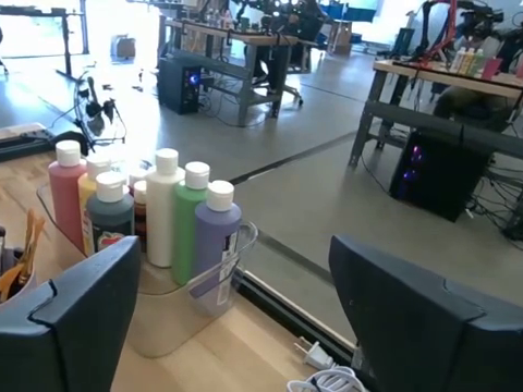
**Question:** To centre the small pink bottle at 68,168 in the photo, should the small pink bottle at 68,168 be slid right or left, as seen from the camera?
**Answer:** Right

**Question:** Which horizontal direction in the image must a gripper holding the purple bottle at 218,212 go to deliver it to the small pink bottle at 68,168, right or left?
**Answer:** Left

